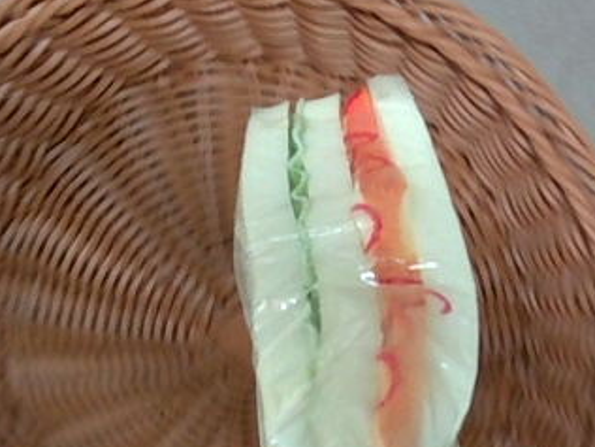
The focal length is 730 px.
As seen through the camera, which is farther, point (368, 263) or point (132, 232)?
point (132, 232)

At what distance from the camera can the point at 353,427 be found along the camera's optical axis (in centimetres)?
13.8

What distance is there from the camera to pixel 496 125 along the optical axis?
0.25 metres

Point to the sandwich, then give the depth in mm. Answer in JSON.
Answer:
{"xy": [358, 315], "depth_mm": 150}

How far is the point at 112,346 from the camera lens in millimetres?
316

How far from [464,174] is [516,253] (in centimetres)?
3.8

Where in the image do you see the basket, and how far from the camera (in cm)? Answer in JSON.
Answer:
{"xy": [36, 295], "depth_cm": 32.0}

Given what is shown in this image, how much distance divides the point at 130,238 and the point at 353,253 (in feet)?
0.56

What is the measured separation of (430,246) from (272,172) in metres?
0.04

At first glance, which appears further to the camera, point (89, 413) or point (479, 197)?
point (89, 413)

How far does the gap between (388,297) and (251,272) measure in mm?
32

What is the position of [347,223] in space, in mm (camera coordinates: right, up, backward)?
(12, 0, -164)

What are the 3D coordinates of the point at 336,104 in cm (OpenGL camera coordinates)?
(1.0, 3.0, -18.7)

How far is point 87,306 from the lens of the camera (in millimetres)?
317

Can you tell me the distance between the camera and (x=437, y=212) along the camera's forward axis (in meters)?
0.16

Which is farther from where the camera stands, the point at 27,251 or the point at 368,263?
the point at 27,251

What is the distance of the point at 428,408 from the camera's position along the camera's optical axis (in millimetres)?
138

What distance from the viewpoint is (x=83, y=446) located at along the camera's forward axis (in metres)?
0.32

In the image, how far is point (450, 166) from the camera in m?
0.28
